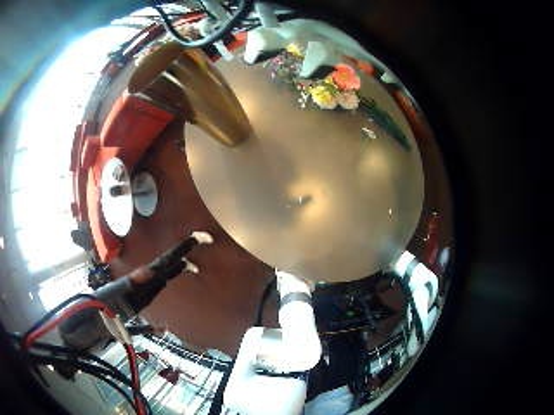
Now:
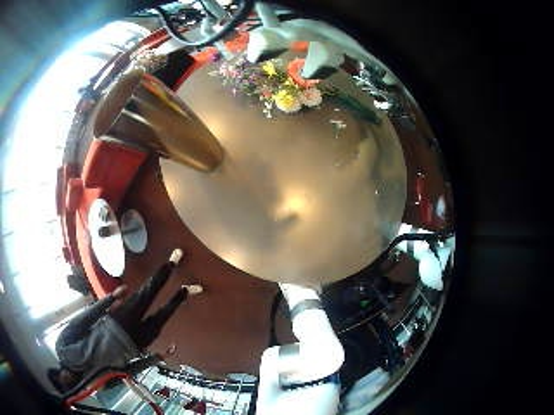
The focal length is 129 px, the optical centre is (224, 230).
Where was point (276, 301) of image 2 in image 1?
[268, 288]
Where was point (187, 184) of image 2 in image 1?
[208, 154]
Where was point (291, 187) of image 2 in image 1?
[310, 180]
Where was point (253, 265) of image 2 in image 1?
[255, 245]
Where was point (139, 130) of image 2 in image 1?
[174, 94]
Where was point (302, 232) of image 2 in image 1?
[310, 225]
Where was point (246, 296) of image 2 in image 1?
[241, 278]
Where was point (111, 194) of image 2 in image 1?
[128, 155]
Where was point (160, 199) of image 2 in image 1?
[175, 167]
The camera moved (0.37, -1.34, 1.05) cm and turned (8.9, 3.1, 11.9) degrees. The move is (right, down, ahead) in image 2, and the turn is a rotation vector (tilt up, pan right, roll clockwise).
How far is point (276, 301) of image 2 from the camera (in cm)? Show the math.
Match in image 1: (268, 288)
Lens distortion: too large to triangulate
Depth ~ 47.5 cm
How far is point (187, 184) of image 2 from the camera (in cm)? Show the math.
Match in image 1: (208, 154)
Lens distortion: too large to triangulate
Depth ~ 36.3 cm
